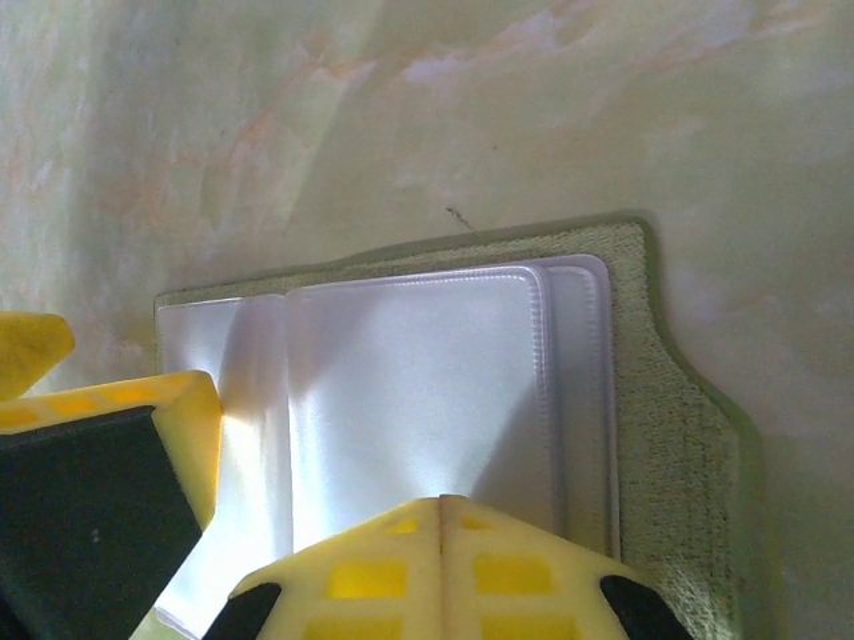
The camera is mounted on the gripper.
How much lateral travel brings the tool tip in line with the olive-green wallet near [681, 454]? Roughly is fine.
right by 4 cm
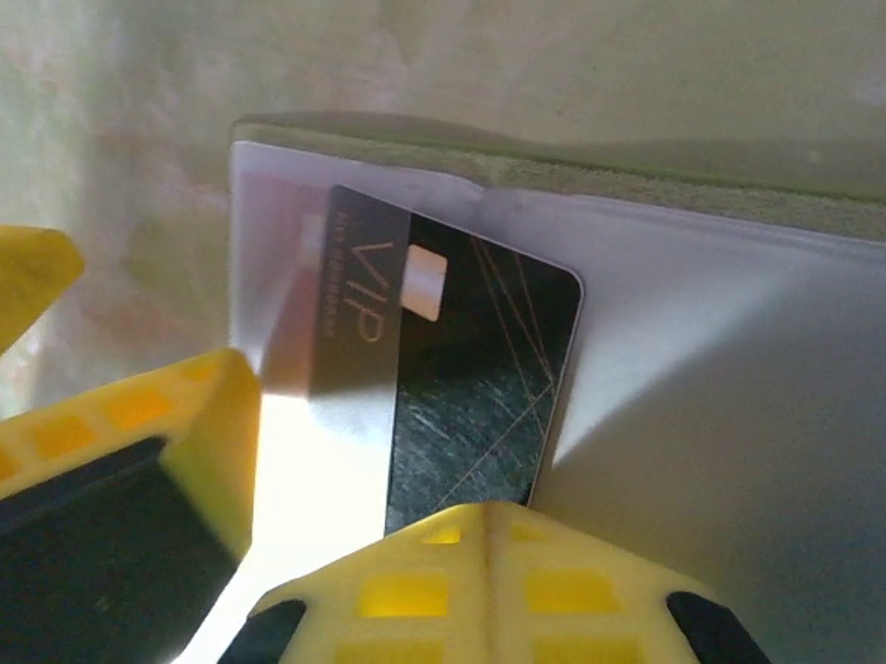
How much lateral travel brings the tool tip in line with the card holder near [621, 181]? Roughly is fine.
right by 2 cm
